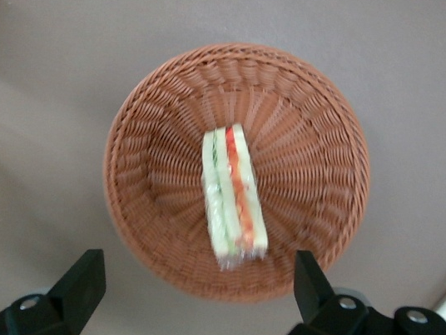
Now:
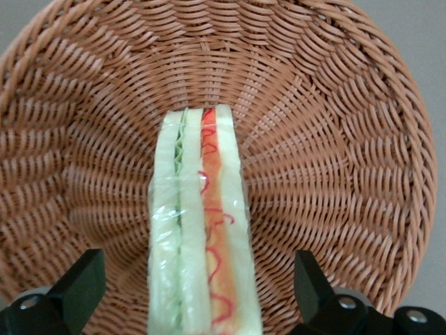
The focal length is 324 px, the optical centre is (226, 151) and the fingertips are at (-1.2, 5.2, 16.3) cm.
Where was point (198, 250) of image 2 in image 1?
[231, 204]
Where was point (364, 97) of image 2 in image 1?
[318, 108]
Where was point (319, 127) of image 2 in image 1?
[298, 128]
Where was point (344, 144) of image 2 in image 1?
[315, 136]
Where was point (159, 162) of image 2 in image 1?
[205, 162]
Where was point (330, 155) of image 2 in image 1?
[308, 144]
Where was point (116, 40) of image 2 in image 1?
[170, 96]
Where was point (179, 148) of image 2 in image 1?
[215, 153]
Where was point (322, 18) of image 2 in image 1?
[284, 70]
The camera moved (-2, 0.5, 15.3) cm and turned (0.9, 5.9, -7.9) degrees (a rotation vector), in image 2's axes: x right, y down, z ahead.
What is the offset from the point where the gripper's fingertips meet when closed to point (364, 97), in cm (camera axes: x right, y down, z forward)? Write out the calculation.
In image 1: (318, 108)
Lens distortion: small
Without the rotation = (318, 108) rotated by (-0.9, -5.9, 7.9) degrees = (287, 125)
Disparity in x = 287 - 364 = -77 px
Pixels from centre = 287 - 226 = 61 px
Depth = (focal length × move right - pixels from centre × move ahead) / disparity = (324 × (-2) - 61 × 15.3) / (-77) = (-648 - 933.3) / (-77) = -1581.3 / (-77) = 20.5 cm
Right of the camera = (x - centre x) × depth / focal length = (364 - 226) × 20.5 / 324 = 8.7 cm
Down from the camera = (y - centre y) × depth / focal length = (97 - 151) × 20.5 / 324 = -3.4 cm
Offset = (right, down, depth) - fingertips = (8.7, -3.4, 20.5) - (-1.2, 5.2, 16.3) = (9.9, -8.6, 4.2) cm
Would closing now pinch that exact spot? no
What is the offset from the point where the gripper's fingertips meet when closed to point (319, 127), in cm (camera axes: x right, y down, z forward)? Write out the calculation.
In image 1: (298, 128)
Lens distortion: small
Without the rotation = (298, 128) rotated by (-0.9, -5.9, 7.9) degrees = (266, 141)
Disparity in x = 266 - 319 = -53 px
Pixels from centre = 266 - 226 = 40 px
Depth = (focal length × move right - pixels from centre × move ahead) / disparity = (324 × (-2) - 40 × 15.3) / (-53) = (-648 - 612) / (-53) = -1260 / (-53) = 23.8 cm
Right of the camera = (x - centre x) × depth / focal length = (319 - 226) × 23.8 / 324 = 6.8 cm
Down from the camera = (y - centre y) × depth / focal length = (127 - 151) × 23.8 / 324 = -1.8 cm
Offset = (right, down, depth) - fingertips = (6.8, -1.8, 23.8) - (-1.2, 5.2, 16.3) = (8.0, -7.0, 7.5) cm
Would closing now pinch that exact spot? no
